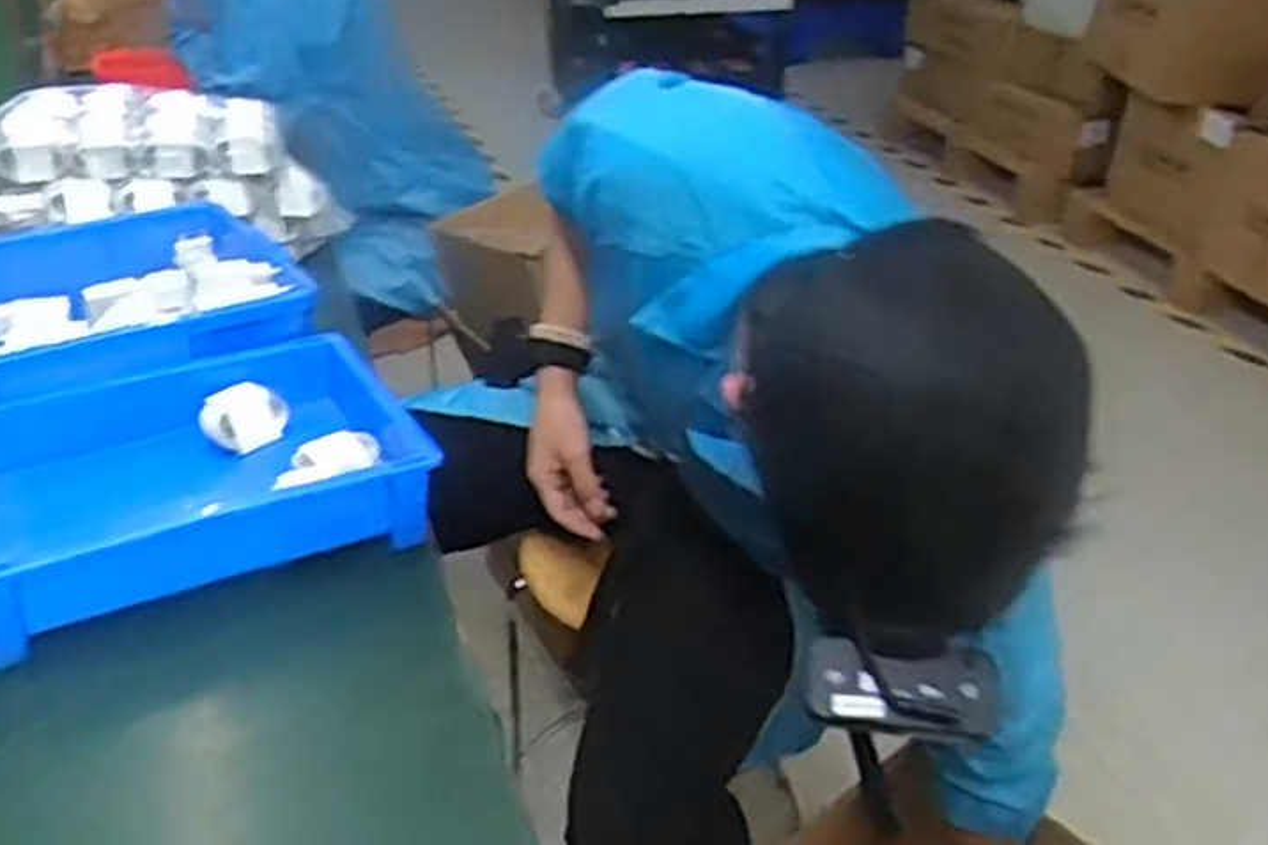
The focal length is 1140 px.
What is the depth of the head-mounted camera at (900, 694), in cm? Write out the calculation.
Opposite edges: (804, 682), (999, 695)
True size ≈ 10.9 cm
Apparent size = √((999 - 804)² + (695 - 682)²) = 195 px
Distance = focal length × true size / apparent size = 1140 × 10.9 / 195 = 63.7 cm
